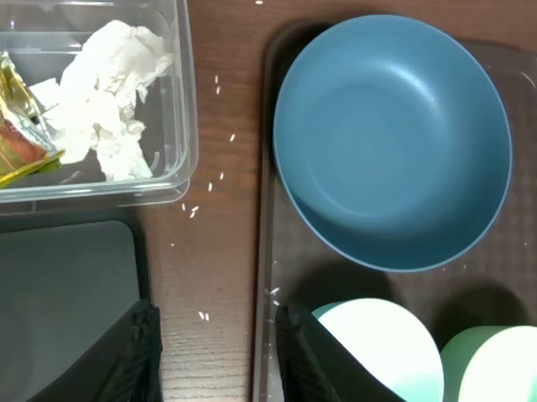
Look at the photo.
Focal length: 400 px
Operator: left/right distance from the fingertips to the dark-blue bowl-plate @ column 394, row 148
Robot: right: 15.8 centimetres
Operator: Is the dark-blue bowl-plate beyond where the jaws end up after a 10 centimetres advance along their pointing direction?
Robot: yes
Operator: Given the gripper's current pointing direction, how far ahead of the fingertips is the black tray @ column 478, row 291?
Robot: 20.5 centimetres
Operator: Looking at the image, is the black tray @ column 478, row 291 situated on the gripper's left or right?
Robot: right
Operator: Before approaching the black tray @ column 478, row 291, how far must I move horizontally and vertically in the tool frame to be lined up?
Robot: right: 23.6 centimetres; down: 17.2 centimetres
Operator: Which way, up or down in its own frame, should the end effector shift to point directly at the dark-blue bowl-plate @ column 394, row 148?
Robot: down
